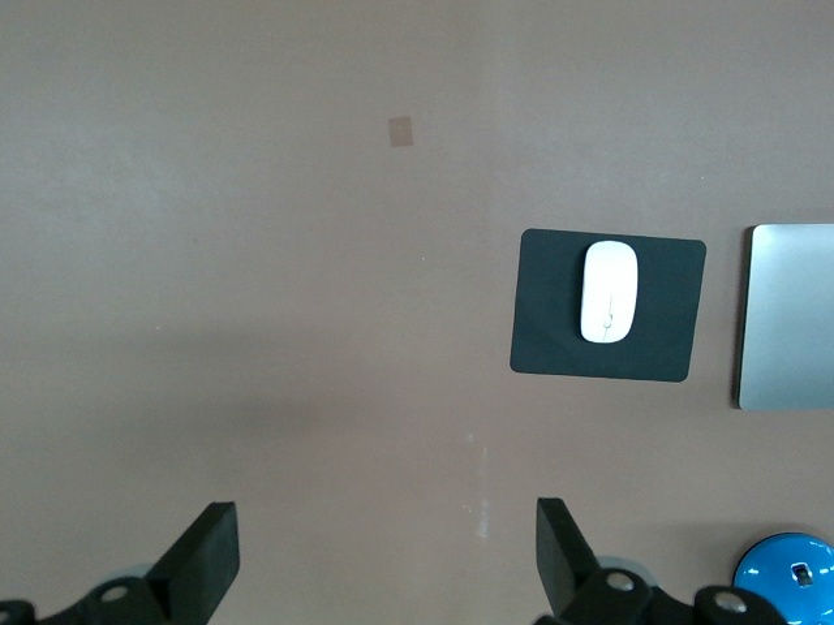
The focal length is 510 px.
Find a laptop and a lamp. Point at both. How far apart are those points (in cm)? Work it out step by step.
Laptop: at (790, 317), depth ≈ 56.3 cm
Lamp: at (786, 577), depth ≈ 59.0 cm
Offset in the image plane ≈ 30.7 cm
Depth offset = 59.0 - 56.3 = 2.7 cm
Total distance = sqrt(offset in the image plane^2 + depth offset^2) = sqrt(30.7^2 + 2.7^2) = 30.8 cm
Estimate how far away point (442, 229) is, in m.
0.552
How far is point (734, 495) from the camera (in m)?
0.602
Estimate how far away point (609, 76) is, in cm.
52.6
